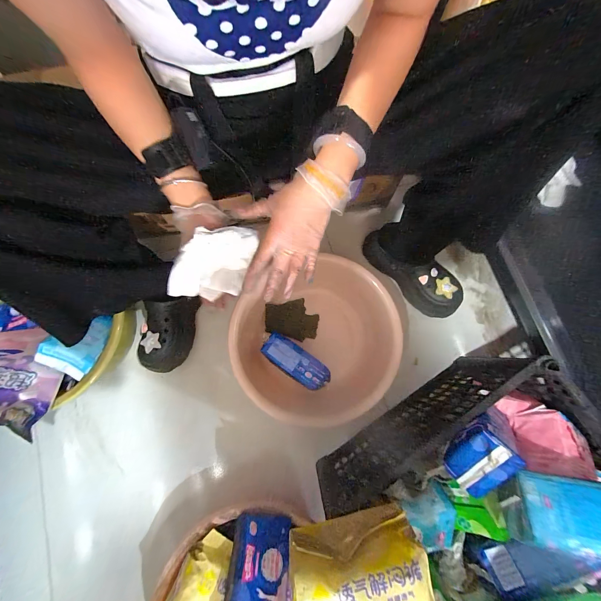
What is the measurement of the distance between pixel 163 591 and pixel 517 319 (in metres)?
0.94

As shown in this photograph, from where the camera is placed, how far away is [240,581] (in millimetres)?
394

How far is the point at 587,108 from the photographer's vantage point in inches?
14.43

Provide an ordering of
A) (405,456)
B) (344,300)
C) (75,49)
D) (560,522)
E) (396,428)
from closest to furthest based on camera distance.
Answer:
(75,49) < (560,522) < (405,456) < (396,428) < (344,300)

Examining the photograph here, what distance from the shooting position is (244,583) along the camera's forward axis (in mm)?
389

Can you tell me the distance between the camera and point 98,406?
621mm

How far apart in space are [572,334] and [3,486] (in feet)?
3.93

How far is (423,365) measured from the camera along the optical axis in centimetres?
65.4

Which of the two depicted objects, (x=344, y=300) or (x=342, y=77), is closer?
(x=342, y=77)

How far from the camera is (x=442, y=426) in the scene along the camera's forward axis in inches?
18.05

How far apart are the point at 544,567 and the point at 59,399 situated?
0.80 meters

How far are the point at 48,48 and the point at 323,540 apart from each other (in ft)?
3.65

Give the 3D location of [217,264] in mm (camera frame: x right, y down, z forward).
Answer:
(-133, -57, 430)

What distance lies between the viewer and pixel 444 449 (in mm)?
411

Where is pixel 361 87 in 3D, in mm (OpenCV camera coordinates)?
(69, -243, 306)

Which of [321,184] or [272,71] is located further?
[272,71]

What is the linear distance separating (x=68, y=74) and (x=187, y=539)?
1056mm

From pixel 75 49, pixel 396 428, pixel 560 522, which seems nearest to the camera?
pixel 75 49

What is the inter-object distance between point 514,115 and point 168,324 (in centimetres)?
75.5

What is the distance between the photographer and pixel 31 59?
0.61 metres

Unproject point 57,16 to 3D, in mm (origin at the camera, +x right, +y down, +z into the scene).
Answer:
(-216, -253, 239)

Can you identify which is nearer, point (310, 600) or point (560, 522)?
point (310, 600)

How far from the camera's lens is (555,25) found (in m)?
0.37
